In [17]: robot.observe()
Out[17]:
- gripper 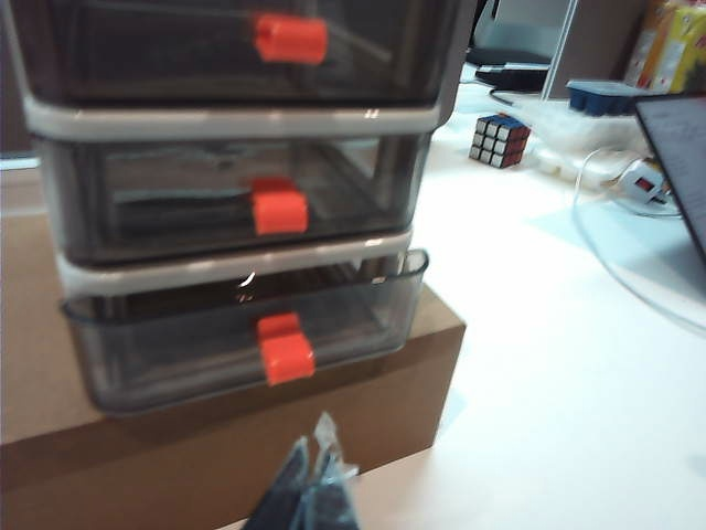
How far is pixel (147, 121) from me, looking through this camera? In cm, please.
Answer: 14.7
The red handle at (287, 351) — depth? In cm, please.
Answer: 18.3
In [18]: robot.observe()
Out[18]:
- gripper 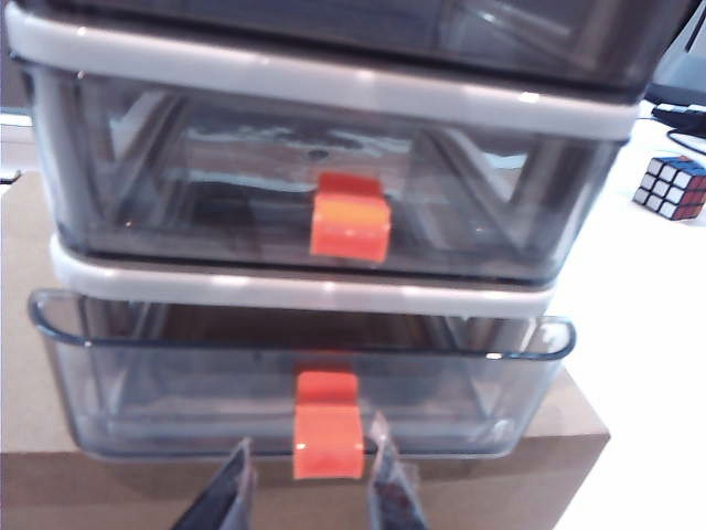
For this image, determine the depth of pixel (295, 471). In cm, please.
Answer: 12.0
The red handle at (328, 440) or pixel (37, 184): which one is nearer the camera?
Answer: red handle at (328, 440)
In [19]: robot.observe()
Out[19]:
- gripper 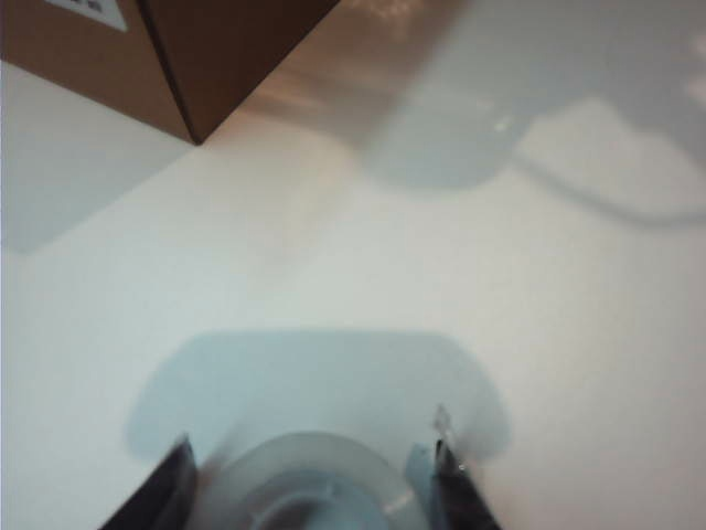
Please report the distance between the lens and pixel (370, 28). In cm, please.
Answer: 18.1
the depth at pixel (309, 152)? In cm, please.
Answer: 15.4
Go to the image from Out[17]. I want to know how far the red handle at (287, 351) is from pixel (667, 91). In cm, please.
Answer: 90.8
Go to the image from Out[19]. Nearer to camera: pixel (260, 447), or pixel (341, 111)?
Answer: pixel (260, 447)
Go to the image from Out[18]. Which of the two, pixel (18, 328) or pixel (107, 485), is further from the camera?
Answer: pixel (18, 328)
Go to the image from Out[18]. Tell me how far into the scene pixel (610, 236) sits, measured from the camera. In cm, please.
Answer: 54.9
